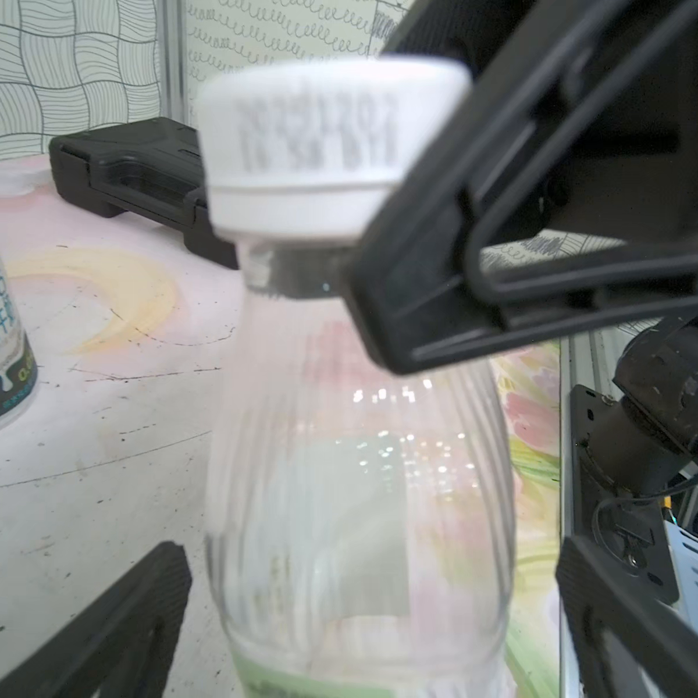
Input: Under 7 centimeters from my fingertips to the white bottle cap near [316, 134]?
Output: no
